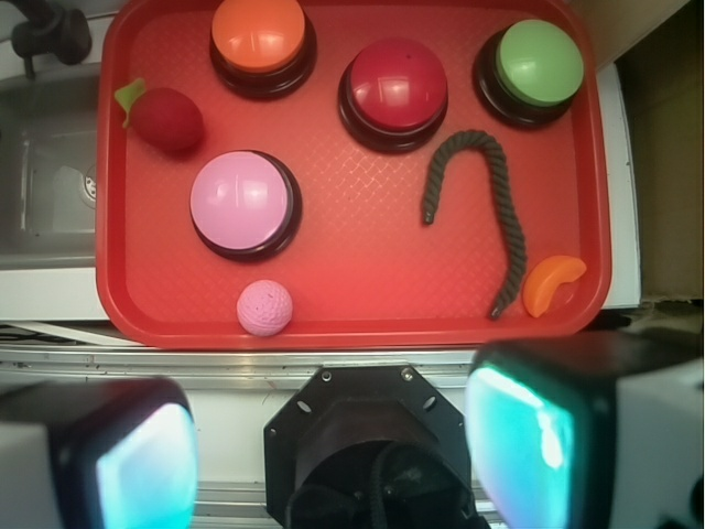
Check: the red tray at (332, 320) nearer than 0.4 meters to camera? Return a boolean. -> true
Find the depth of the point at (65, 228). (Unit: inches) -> I'd say 12.0 inches.
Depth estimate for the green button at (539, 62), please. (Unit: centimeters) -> Roughly 26.7 centimeters.
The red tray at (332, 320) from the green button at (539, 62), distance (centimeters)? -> It's about 25.9 centimeters.
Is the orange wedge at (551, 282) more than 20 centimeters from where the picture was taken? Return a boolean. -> true
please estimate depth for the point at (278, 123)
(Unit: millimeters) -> The depth is 296 millimeters.
